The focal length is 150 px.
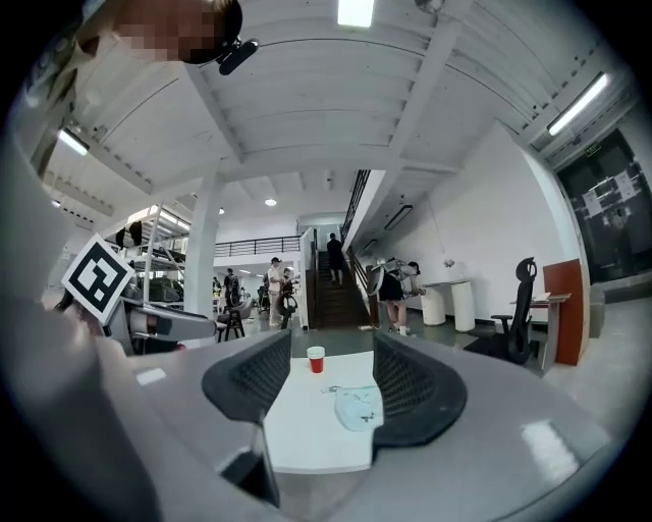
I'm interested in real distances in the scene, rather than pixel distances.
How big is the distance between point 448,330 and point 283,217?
4.768 m

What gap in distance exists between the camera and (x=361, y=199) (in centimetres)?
330.2

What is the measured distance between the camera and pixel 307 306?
3.160 m

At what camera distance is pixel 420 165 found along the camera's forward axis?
1819 millimetres

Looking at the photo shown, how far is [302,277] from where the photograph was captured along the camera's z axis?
10.751 feet

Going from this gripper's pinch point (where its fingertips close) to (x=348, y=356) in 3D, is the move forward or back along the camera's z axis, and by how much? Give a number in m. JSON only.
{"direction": "forward", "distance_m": 0.612}

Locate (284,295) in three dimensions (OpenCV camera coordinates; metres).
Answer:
(-0.340, 0.296, 1.122)

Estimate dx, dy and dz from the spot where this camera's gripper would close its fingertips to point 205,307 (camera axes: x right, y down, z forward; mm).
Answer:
(-1351, 507, 1257)

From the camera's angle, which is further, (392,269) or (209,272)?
(392,269)

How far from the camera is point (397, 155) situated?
168.2cm

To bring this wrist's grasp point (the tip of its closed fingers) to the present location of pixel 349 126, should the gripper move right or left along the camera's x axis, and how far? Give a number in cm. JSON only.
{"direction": "right", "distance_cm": 24.8}

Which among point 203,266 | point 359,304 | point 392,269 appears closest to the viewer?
point 203,266

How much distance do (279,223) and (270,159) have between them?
2882mm

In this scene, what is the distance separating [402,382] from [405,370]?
0.010m

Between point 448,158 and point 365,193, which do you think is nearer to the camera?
point 448,158

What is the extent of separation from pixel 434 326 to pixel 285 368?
9.969 ft

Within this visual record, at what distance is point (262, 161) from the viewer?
1.671 m

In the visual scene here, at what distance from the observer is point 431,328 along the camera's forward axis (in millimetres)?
2165

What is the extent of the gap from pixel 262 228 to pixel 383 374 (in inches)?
191.70

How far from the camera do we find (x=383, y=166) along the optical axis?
183.1 centimetres

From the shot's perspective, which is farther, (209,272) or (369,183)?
(369,183)

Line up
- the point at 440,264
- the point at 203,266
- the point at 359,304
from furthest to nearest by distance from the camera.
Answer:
1. the point at 359,304
2. the point at 440,264
3. the point at 203,266

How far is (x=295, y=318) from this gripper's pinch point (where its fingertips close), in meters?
3.860

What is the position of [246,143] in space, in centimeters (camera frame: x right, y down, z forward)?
(-104.5, -141.7, 152.5)

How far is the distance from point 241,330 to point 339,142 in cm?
266.6

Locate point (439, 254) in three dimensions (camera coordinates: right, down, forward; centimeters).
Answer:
(211.1, -3.5, 257.3)

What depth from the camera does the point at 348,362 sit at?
2.122 feet
